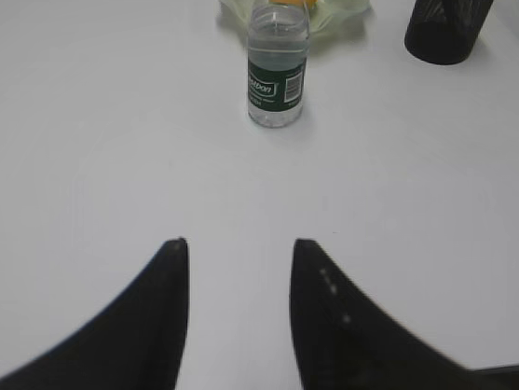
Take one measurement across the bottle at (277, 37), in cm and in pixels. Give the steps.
True size ≈ 5.5 cm
Opposite edges: (248, 37), (308, 37)
Size in the image = 308 − 248 = 60 px
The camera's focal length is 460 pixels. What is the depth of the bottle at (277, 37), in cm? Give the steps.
Depth = focal length × true size / size in the image = 460 × 5.5 / 60 = 42.2 cm
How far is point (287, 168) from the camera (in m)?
0.45
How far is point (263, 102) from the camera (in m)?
0.46
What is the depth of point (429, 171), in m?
0.44
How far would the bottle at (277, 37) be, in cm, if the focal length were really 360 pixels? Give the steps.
Depth = focal length × true size / size in the image = 360 × 5.5 / 60 = 33.0 cm
